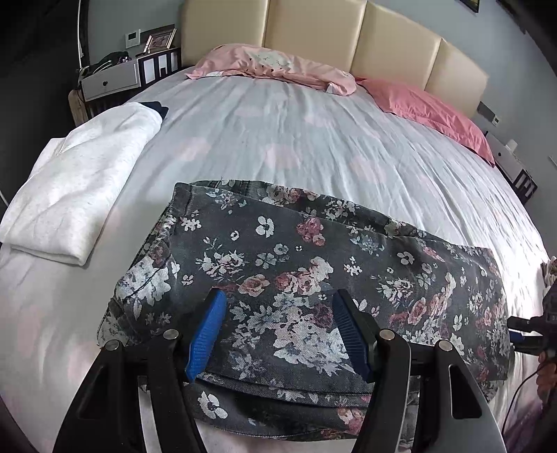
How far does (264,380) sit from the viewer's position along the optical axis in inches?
4.15

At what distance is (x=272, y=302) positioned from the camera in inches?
5.57

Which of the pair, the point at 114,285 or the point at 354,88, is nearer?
the point at 114,285

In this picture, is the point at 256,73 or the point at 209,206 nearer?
the point at 209,206

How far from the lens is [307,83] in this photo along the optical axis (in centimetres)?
60.1

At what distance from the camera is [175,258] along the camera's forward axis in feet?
0.470

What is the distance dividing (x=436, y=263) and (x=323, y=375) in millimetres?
154

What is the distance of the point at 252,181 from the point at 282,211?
1.75 inches

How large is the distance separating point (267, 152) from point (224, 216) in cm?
18.2

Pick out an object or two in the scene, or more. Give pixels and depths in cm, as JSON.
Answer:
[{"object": "floral garment", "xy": [299, 264], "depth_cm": 16.2}]

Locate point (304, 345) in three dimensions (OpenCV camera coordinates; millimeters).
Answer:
(17, 69, 124)

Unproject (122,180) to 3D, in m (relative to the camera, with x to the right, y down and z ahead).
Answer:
(-0.205, -0.074, 0.222)

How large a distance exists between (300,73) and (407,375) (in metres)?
0.849

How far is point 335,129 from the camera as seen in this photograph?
0.396 metres

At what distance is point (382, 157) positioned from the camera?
35.7cm

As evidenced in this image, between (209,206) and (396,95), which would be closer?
(209,206)

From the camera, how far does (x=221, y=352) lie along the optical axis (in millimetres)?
113

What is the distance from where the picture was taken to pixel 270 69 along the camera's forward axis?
611mm
